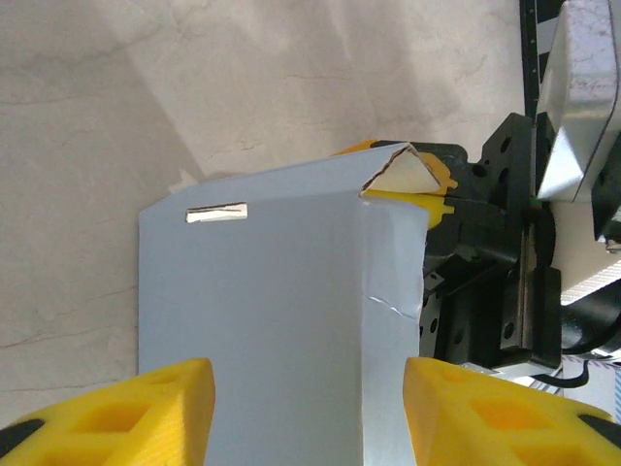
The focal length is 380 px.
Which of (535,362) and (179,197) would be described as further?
(179,197)

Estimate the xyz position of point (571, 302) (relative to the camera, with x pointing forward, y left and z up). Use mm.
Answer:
(129, -91, -23)

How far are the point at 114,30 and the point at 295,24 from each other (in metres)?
0.121

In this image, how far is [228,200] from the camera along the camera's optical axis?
0.487ft

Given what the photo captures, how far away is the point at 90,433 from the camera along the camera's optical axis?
0.197ft

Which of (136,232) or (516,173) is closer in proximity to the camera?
(516,173)

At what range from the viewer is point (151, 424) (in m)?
0.062

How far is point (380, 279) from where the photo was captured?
11.2cm

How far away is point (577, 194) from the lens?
0.349 feet

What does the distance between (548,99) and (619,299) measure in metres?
0.080

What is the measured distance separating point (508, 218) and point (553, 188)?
0.027 metres

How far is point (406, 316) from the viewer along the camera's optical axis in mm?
117

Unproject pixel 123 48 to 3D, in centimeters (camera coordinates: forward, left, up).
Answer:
(18.2, 8.7, 9.0)

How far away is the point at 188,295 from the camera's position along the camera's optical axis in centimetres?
15.8

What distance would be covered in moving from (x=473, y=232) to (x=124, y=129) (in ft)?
0.531

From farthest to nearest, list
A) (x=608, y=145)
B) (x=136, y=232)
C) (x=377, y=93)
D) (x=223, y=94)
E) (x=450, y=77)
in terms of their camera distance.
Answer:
(x=450, y=77) > (x=377, y=93) > (x=223, y=94) > (x=136, y=232) > (x=608, y=145)

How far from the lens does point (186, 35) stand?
0.203 m

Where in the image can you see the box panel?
(281, 291)
